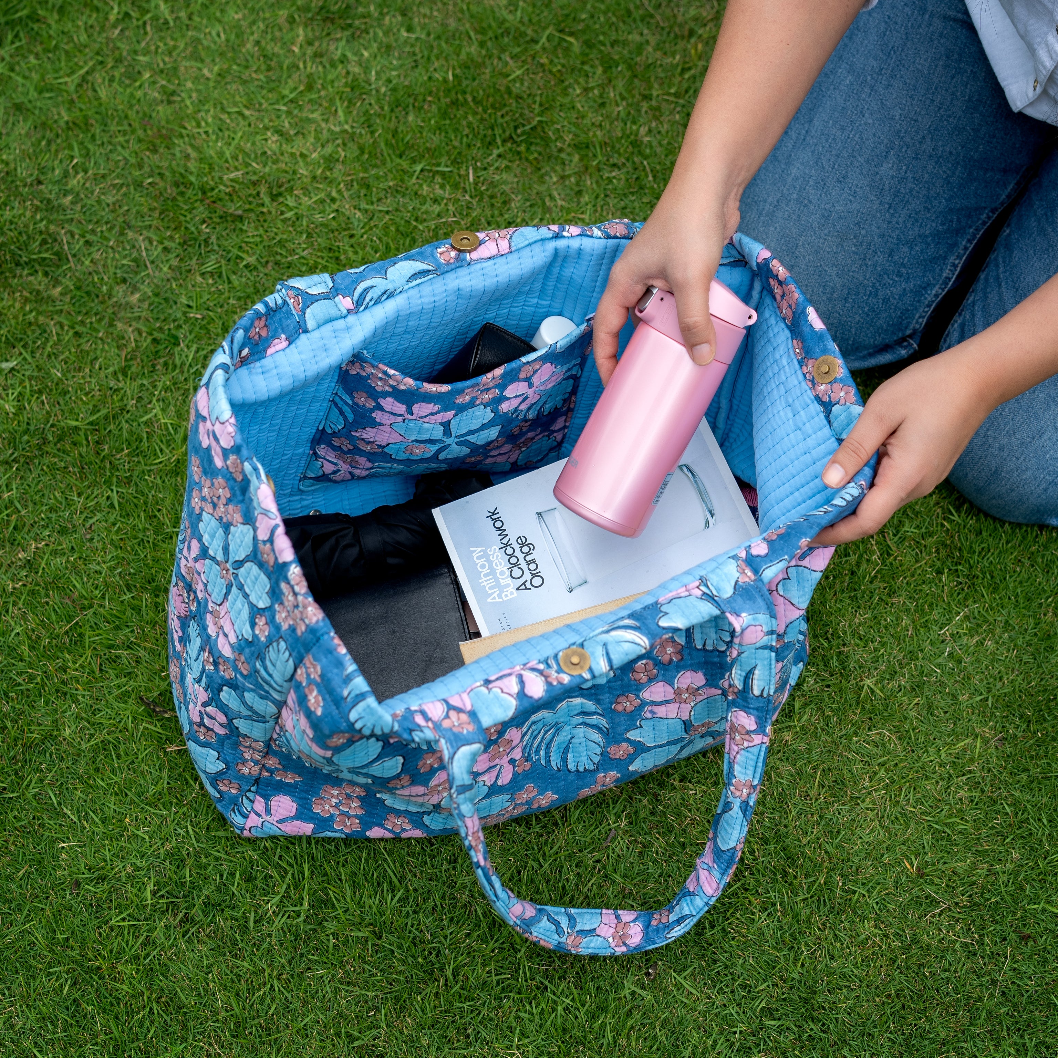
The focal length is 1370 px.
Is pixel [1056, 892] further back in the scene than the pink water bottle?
Yes
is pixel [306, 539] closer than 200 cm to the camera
Yes
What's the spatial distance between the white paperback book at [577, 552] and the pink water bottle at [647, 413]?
12.5 cm
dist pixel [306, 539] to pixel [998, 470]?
50.7 cm
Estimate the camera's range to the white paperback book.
89.6 cm
